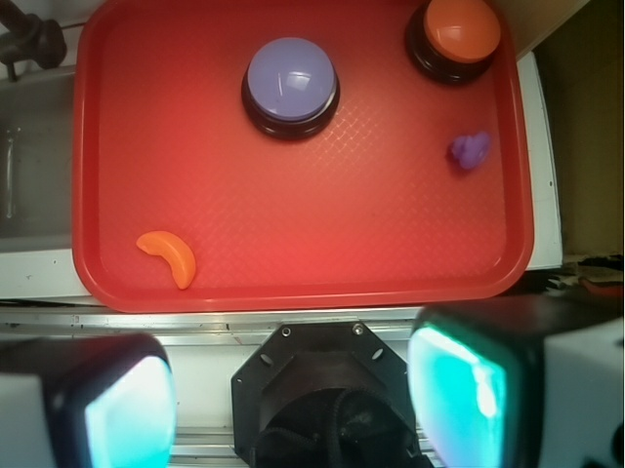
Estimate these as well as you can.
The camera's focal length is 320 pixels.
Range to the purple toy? about 29.3 cm
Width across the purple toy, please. about 3.6 cm
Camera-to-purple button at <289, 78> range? about 27.4 cm
